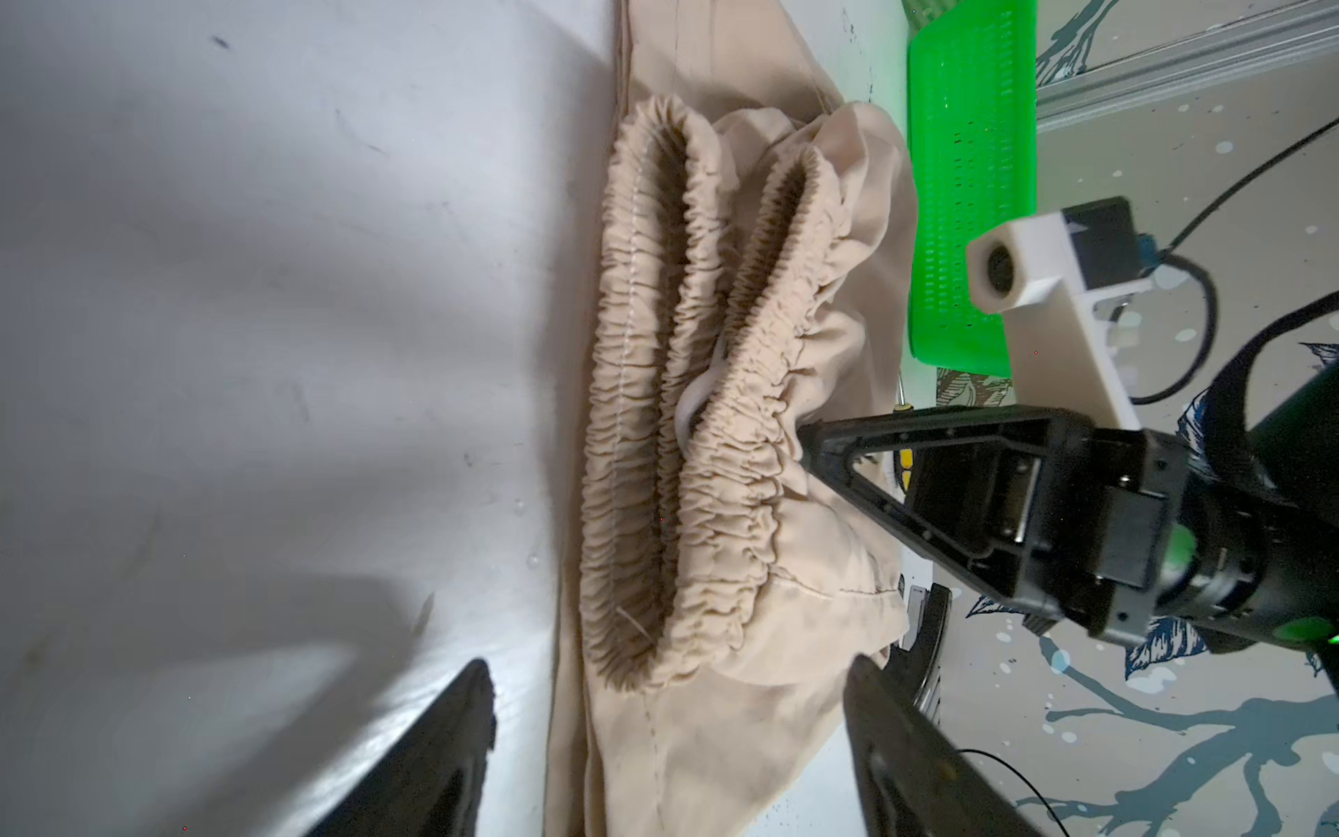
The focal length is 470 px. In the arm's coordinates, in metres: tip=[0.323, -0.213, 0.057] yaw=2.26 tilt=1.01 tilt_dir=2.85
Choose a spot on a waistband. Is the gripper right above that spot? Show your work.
Waistband: pixel (651, 406)
Going straight down, the gripper lands at: (523, 623)
Error right in the image: about 0.030 m
Error up in the image: about 0.053 m
Image right, in the arm's axes = (cos(yaw), sin(yaw)) = (cos(2.26), sin(2.26)) = (-0.636, 0.772)
Image up, in the arm's axes = (-sin(yaw), cos(yaw)) = (-0.772, -0.636)
Move = error right * image right + error up * image up = 0.030 * (-0.636, 0.772) + 0.053 * (-0.772, -0.636) = (-0.060, -0.011) m
Target = tip + move = (0.323, -0.213) + (-0.060, -0.011) = (0.263, -0.224) m
Distance to move = sqrt((-0.060)^2 + (-0.011)^2) = 0.061 m
Lined up (within 0.02 m)? 0.061 >= 0.02, so no
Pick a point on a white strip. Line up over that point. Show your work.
White strip: pixel (697, 395)
Going straight down, the gripper lands at: (523, 623)
Error right in the image: about 0.034 m
Error up in the image: about 0.055 m
Image right, in the arm's axes = (cos(yaw), sin(yaw)) = (cos(2.26), sin(2.26)) = (-0.636, 0.772)
Image up, in the arm's axes = (-sin(yaw), cos(yaw)) = (-0.772, -0.636)
Move = error right * image right + error up * image up = 0.034 * (-0.636, 0.772) + 0.055 * (-0.772, -0.636) = (-0.064, -0.009) m
Target = tip + move = (0.323, -0.213) + (-0.064, -0.009) = (0.259, -0.222) m
Distance to move = sqrt((-0.064)^2 + (-0.009)^2) = 0.065 m
Lined up before moving (within 0.02 m)? 0.065 >= 0.02, so no
